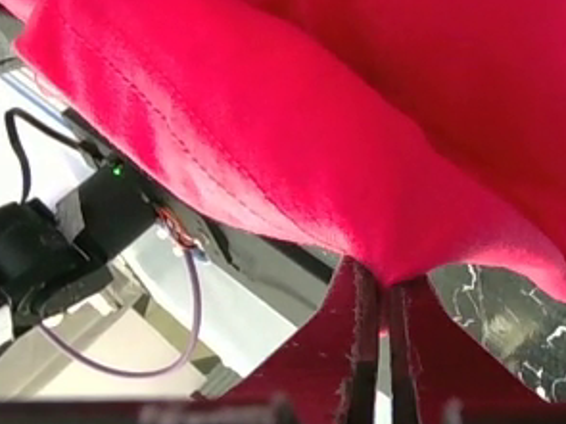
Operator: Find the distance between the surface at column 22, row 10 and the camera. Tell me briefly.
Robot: Roughly 223 mm from the viewpoint.
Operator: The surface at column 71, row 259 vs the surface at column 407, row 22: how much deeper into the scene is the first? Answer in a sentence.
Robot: The surface at column 71, row 259 sits 381 mm further back.
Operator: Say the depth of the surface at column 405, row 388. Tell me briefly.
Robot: Maybe 85 mm.
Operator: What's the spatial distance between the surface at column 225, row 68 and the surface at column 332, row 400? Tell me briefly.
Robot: Roughly 96 mm.
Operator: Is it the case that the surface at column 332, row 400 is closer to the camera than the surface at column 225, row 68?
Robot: Yes
